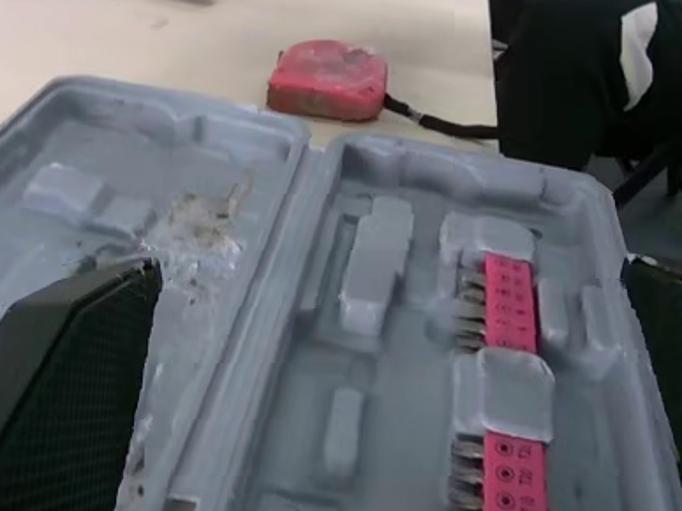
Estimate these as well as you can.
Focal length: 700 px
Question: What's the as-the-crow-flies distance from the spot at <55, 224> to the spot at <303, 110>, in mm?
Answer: 142 millimeters

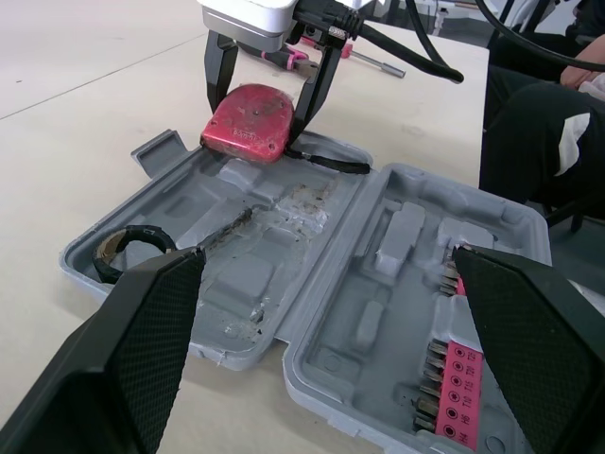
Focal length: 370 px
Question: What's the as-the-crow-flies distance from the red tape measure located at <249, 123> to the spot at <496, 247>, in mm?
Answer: 191 millimeters

